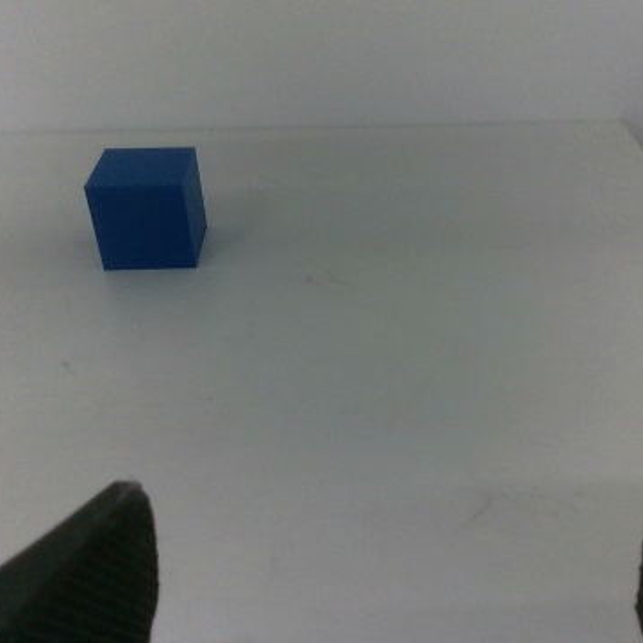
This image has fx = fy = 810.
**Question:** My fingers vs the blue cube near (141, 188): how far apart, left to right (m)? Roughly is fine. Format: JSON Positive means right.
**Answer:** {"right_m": -0.12}

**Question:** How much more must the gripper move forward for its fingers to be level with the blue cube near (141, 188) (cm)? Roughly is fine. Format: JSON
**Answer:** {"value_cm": 32}

